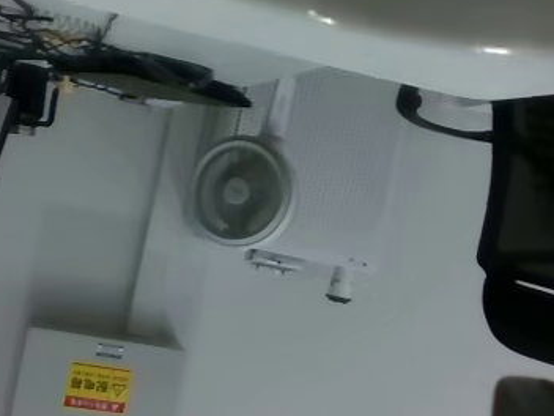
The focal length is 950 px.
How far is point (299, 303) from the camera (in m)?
3.090
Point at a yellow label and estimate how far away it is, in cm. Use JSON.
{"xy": [98, 388], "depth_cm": 300.2}
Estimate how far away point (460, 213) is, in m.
3.136
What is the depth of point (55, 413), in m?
2.991
